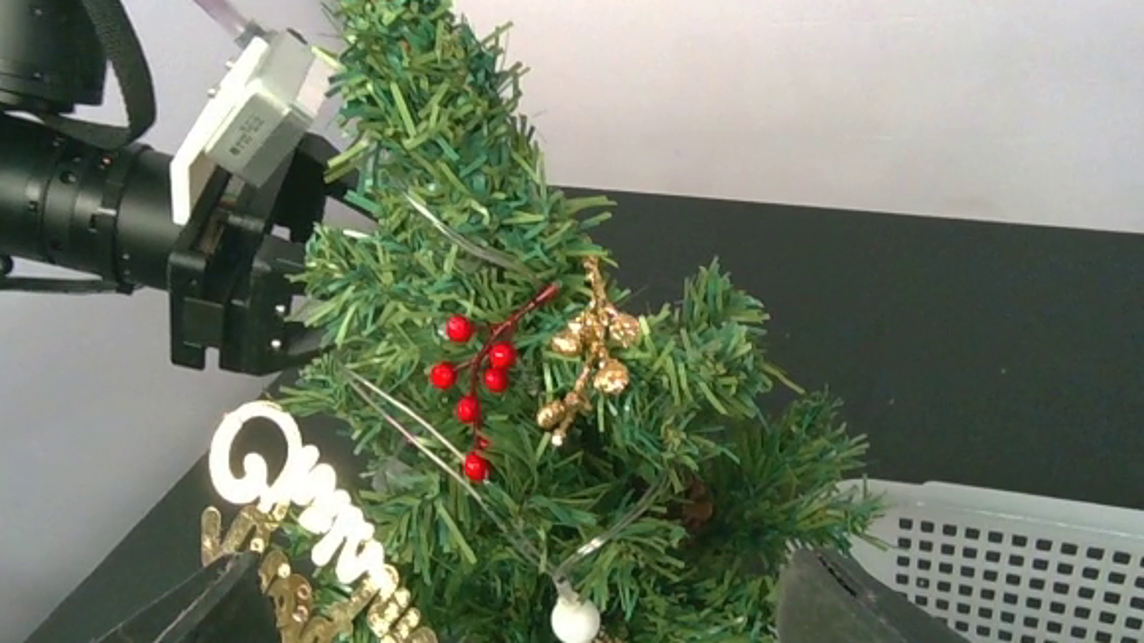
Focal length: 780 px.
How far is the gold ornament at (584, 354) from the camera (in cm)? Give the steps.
True span ≈ 2.4 cm
Edge pixels: (550, 344), (626, 366)
Span in the image = √((626 − 550)² + (366 − 344)²) = 79 px
Distance = focal length × true span / span in the image = 780 × 2.4 / 79 = 23.7 cm
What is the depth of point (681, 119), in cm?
79.3
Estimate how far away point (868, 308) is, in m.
0.650
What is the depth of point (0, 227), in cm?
29.6
